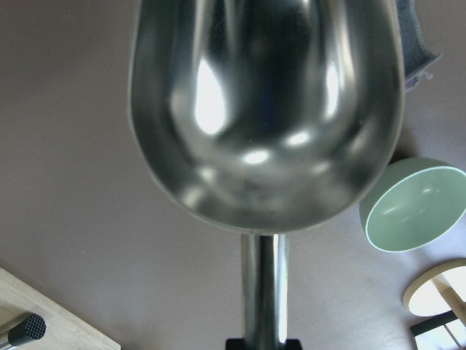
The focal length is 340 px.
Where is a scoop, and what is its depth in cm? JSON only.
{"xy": [267, 102], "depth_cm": 12.1}
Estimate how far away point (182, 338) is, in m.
0.564
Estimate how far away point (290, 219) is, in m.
0.122
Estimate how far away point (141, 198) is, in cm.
38.9
